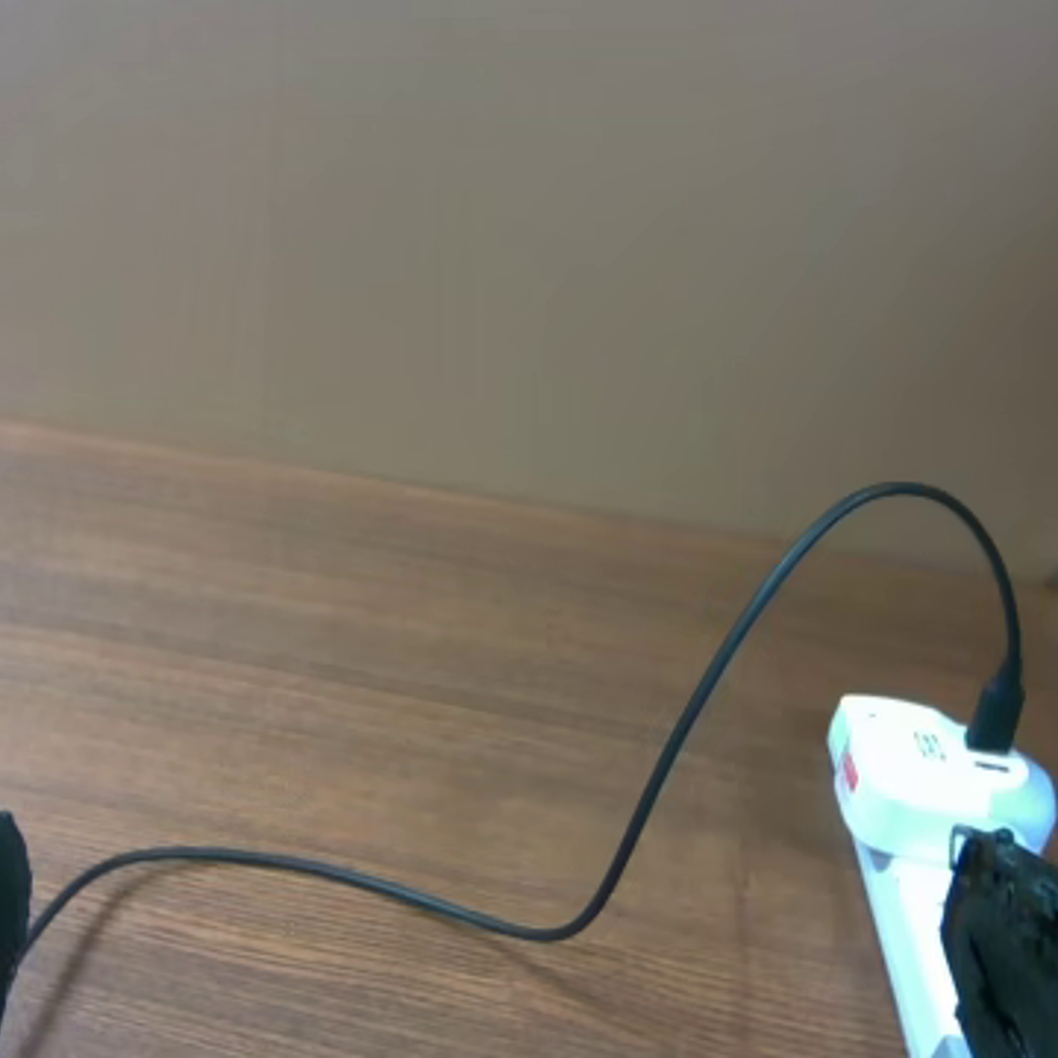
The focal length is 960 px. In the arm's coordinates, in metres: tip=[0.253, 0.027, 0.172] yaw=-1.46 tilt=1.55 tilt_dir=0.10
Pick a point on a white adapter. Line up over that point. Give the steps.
White adapter: pixel (921, 789)
Where the gripper would land: below the picture
Error right in the picture ≈ 0.162 m
Error up in the picture ≈ 0.182 m
Picture right, in the arm's axes = (cos(yaw), sin(yaw)) = (cos(-1.46), sin(-1.46)) = (0.111, -0.994)
Picture up, in the arm's axes = (-sin(yaw), cos(yaw)) = (0.994, 0.111)
Move = error right * picture right + error up * picture up = 0.162 * (0.111, -0.994) + 0.182 * (0.994, 0.111) = (0.199, -0.141) m
Goal = tip + move = (0.253, 0.027) + (0.199, -0.141) = (0.452, -0.114) m
Distance to move = sqrt(0.199^2 + (-0.141)^2) = 0.244 m
Lined up to begin with (within 0.02 m)? 0.244 >= 0.02, so no
